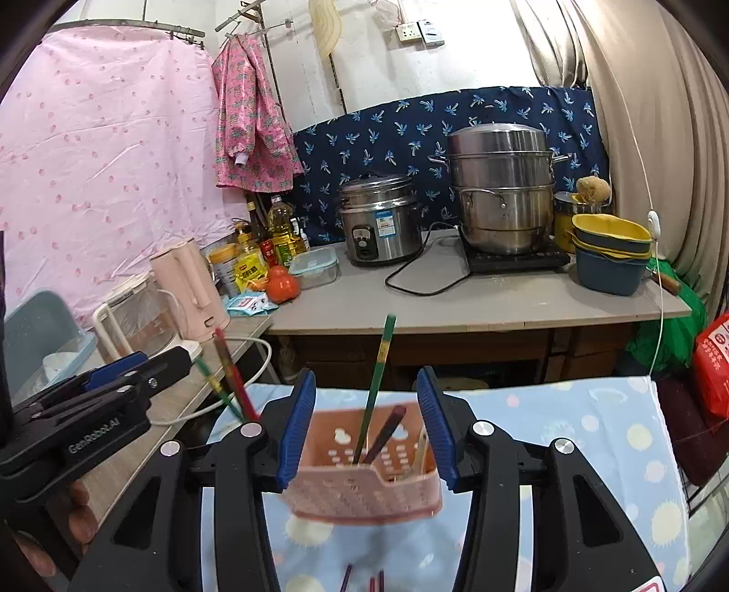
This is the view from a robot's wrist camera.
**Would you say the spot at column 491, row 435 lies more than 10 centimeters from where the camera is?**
No

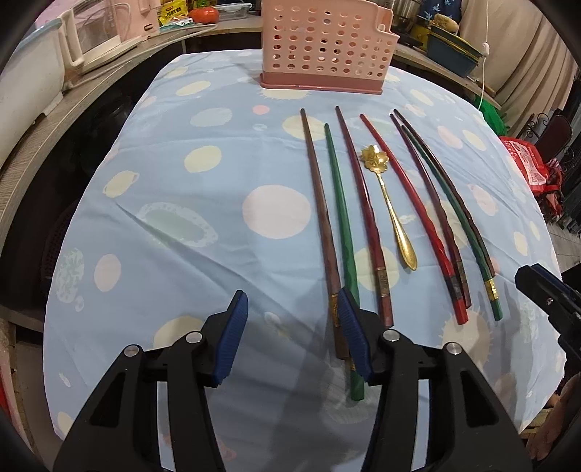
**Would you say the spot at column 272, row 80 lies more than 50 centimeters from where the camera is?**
No

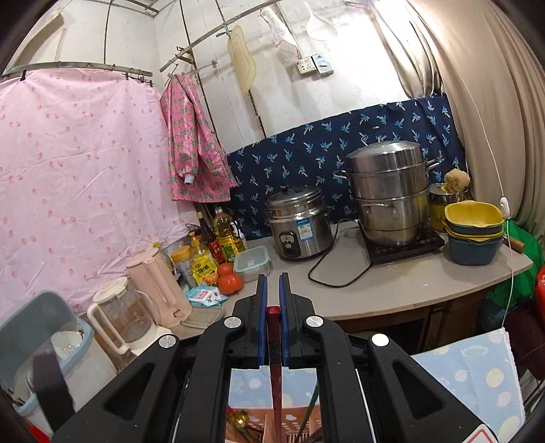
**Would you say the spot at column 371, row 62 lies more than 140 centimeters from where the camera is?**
No

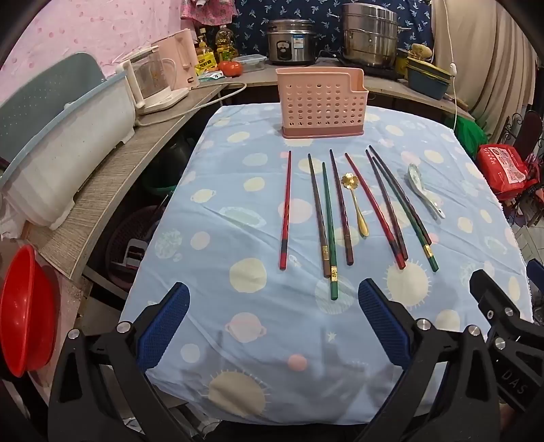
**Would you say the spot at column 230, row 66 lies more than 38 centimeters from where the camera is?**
Yes

